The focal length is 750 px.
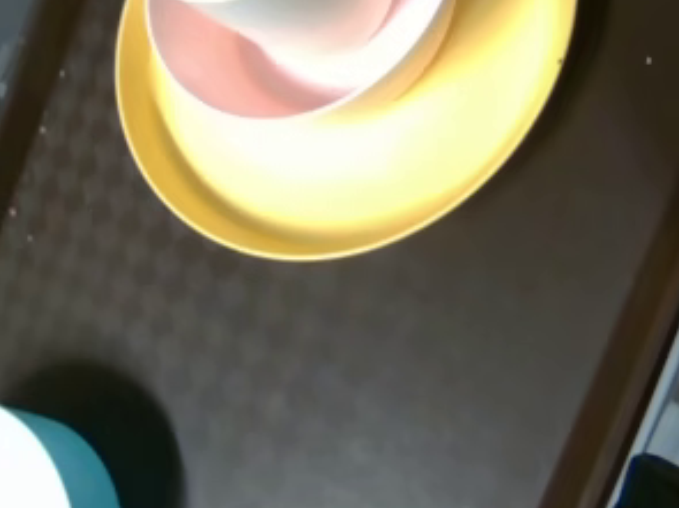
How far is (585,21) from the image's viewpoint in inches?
10.66

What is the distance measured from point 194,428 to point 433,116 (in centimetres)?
15.6

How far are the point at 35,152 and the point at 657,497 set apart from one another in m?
0.33

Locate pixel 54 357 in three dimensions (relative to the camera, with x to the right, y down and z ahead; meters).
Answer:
(-0.133, 0.048, 0.333)

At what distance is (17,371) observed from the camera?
34.0 cm

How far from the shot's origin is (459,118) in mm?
278

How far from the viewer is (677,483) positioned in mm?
89

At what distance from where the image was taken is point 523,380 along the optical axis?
10.29 inches

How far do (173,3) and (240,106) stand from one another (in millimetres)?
47

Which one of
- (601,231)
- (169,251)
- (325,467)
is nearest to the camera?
(601,231)

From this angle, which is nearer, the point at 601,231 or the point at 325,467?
the point at 601,231

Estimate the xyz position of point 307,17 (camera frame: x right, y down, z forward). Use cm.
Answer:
(-1.1, -7.3, 23.2)

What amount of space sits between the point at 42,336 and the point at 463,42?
225mm

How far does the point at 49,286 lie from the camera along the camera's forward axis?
0.34 m

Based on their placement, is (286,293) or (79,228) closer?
(286,293)

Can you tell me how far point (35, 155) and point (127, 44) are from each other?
7.9 cm

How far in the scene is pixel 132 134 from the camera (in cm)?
30.8

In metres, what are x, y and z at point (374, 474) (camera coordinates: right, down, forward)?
(0.012, 0.080, 0.275)

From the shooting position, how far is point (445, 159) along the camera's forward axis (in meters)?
0.28

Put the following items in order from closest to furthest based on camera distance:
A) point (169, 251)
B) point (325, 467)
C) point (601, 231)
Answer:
1. point (601, 231)
2. point (325, 467)
3. point (169, 251)

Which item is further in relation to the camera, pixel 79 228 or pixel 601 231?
pixel 79 228

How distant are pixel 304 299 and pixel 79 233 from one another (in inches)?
4.67

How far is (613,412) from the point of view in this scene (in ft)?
0.82
